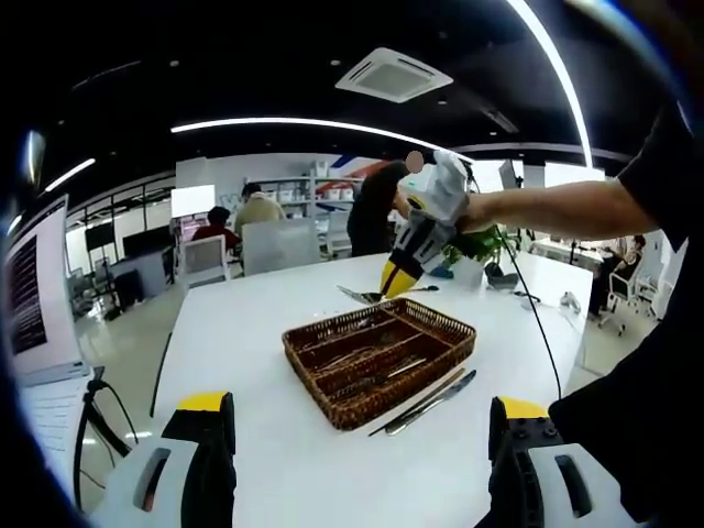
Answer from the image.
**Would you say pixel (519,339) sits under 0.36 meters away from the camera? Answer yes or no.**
no

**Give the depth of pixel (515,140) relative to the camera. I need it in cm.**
339.8 centimeters

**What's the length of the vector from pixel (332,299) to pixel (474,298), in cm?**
49.3 centimeters

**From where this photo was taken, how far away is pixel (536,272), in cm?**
107.5 centimeters

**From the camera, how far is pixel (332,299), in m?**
0.775 meters

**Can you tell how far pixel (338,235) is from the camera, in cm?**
295.1 centimeters

